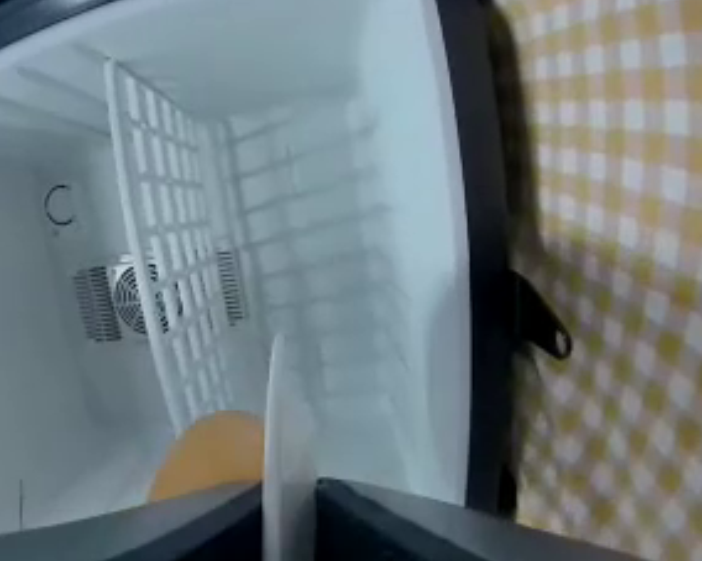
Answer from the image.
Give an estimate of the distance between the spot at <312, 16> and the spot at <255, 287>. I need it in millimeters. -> roughly 263 millimeters
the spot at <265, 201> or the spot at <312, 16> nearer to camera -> The spot at <312, 16>, I think.
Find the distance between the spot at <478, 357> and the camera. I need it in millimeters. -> The camera is 195 millimeters from the spot at <478, 357>.
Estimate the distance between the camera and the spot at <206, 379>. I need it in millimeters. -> Roughly 280 millimeters from the viewpoint.
